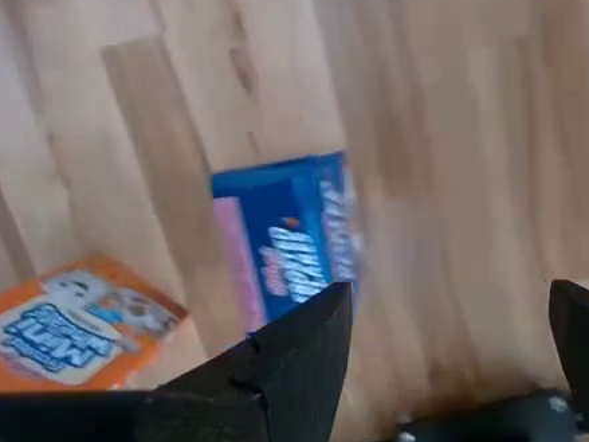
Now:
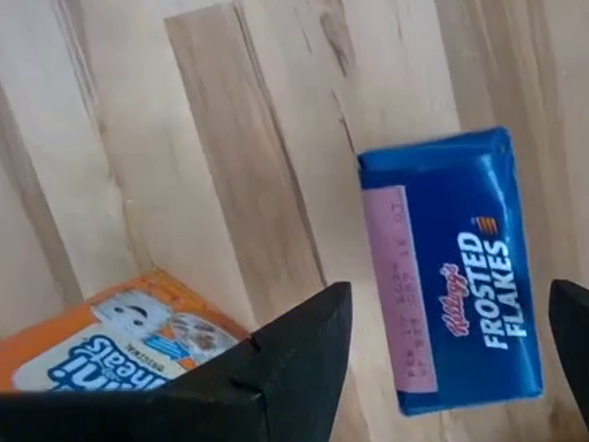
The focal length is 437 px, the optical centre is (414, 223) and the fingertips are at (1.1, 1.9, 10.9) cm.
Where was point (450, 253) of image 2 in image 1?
[266, 240]
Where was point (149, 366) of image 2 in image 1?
[88, 327]
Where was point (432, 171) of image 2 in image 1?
[258, 187]
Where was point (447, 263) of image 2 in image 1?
[263, 246]
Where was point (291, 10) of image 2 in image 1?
[205, 42]
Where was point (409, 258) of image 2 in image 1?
[243, 244]
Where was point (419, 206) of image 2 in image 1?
[248, 210]
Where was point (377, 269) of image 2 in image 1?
[225, 251]
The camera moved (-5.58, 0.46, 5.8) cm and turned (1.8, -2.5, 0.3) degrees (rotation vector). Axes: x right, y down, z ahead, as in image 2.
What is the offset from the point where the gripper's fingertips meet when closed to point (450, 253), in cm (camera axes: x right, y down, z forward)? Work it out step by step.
Same point in image 1: (266, 240)
Lens distortion: small
Corrected for the turn = (266, 240) rotated by (-1.8, 2.5, -0.3) degrees = (287, 254)
Disparity in x = 287 − 450 = -163 px
Pixels from centre = 287 − 414 = -127 px
Depth = (focal length × move right − pixels from centre × move ahead) ÷ disparity = (437 × (-5.58) − (-127) × 5.8) ÷ (-163) = (-2438.46 − (-736.6)) ÷ (-163) = -1701.86 ÷ (-163) = 10.4 cm
Right of the camera = (x − centre x) × depth ÷ focal length = (450 − 414) × 10.4 ÷ 437 = 0.9 cm
Down from the camera = (y − centre y) × depth ÷ focal length = (253 − 223) × 10.4 ÷ 437 = 0.7 cm
From the fingertips = (right, down, depth) − fingertips = (0.9, 0.7, 10.4) − (1.1, 1.9, 10.9) = (-0.2, -1.2, -0.5) cm
Between the fingers? maybe
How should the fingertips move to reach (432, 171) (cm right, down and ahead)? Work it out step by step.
Same point in image 1: (258, 187)
Lens distortion: small
Corrected for the turn = (258, 187) rotated by (-1.8, 2.5, -0.3) degrees = (279, 202)
Disparity in x = 279 − 432 = -153 px
Pixels from centre = 279 − 414 = -135 px
Depth = (focal length × move right − pixels from centre × move ahead) ÷ disparity = (437 × (-5.58) − (-135) × 5.8) ÷ (-153) = (-2438.46 − (-783)) ÷ (-153) = -1655.46 ÷ (-153) = 10.8 cm
Right of the camera = (x − centre x) × depth ÷ focal length = (432 − 414) × 10.8 ÷ 437 = 0.4 cm
Down from the camera = (y − centre y) × depth ÷ focal length = (171 − 223) × 10.8 ÷ 437 = -1.3 cm
From the fingertips = (right, down, depth) − fingertips = (0.4, -1.3, 10.8) − (1.1, 1.9, 10.9) = (-0.7, -3.2, -0.1) cm
Between the fingers? no
